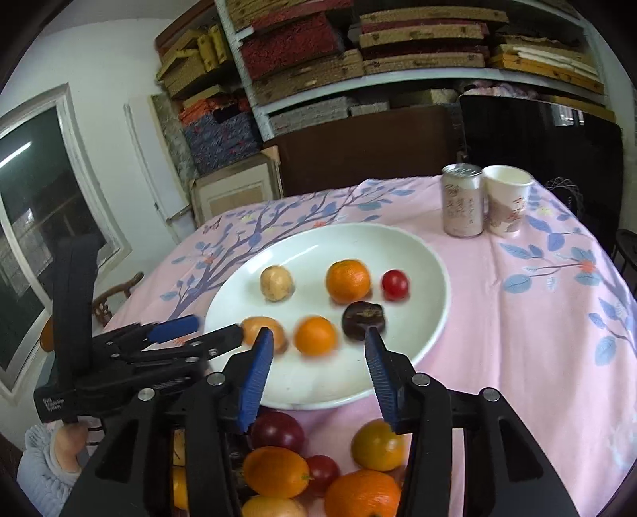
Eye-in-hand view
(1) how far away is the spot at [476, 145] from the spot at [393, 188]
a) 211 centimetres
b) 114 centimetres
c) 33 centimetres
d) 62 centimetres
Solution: d) 62 centimetres
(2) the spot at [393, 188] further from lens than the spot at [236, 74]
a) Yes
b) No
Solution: b) No
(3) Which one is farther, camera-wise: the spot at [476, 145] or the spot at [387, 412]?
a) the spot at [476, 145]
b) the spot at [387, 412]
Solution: a) the spot at [476, 145]
